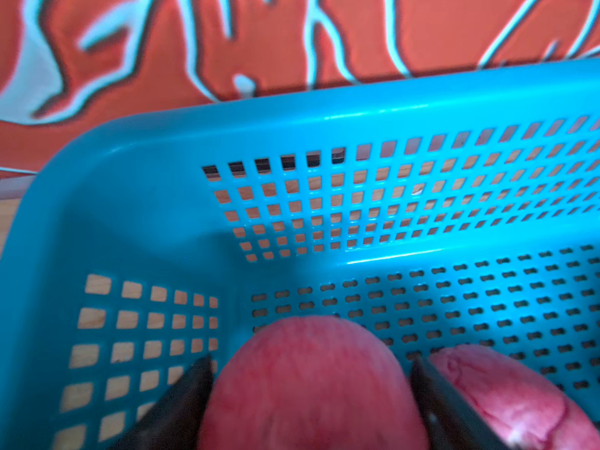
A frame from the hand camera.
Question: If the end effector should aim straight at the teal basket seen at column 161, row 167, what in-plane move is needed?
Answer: Left by 58mm; up by 61mm

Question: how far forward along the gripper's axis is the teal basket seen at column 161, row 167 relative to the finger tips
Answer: 35mm

